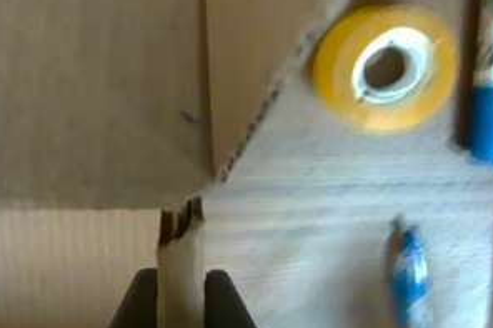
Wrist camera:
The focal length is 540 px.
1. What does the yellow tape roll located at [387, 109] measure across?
6.3 centimeters
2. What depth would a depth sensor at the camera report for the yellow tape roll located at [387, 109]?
23.2 centimeters
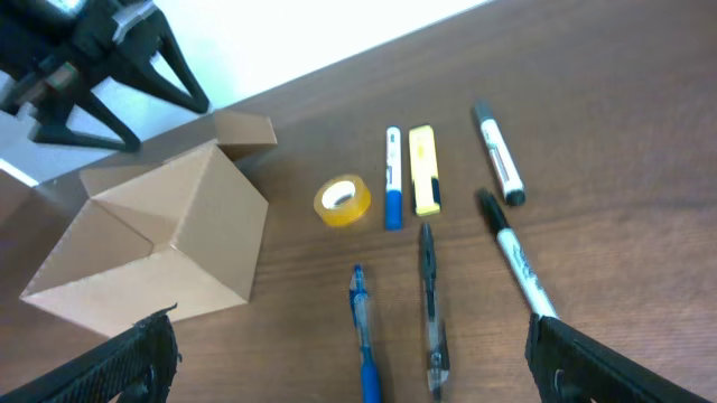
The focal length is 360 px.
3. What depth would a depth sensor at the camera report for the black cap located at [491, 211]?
29.6 centimeters
